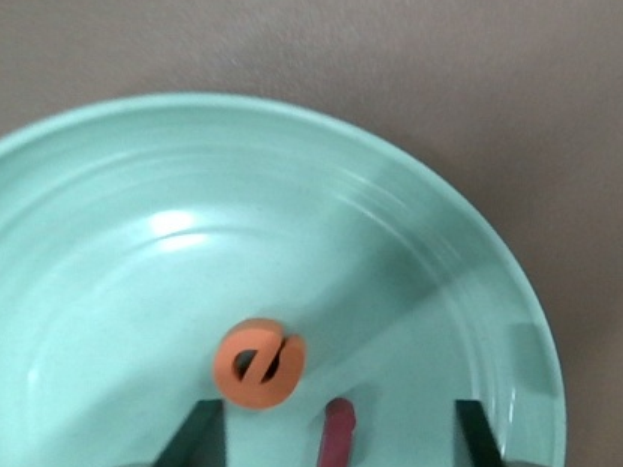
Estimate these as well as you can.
The up/down offset of the green plate at (75, 271) from the tool axis, in the end effector's frame, is 4.5 cm up.
The sideways correction needed to align the end effector with the green plate at (75, 271) is 7.3 cm to the left.
